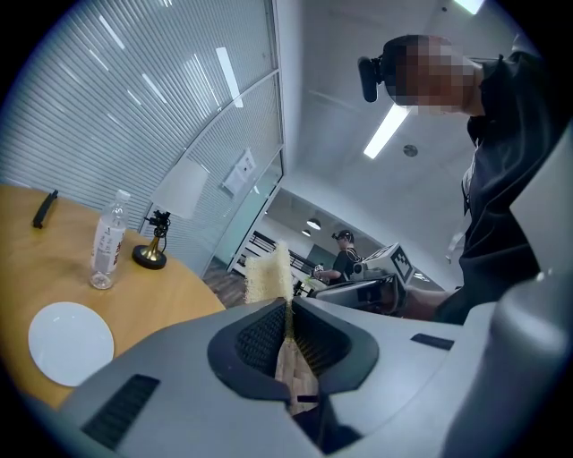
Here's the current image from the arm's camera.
### What's the range from the camera to the surface at x=272, y=136? (Unit: metres)
1.61m.

### From the camera's point of view, is the surface at x=312, y=320 or the surface at x=163, y=247 farther away?
The surface at x=163, y=247.

### Determine whether the surface at x=235, y=210 or the surface at x=365, y=165 is closer to the camera.
The surface at x=235, y=210.

### Which sits further from the lens, the surface at x=385, y=119 or the surface at x=357, y=132?
The surface at x=357, y=132.

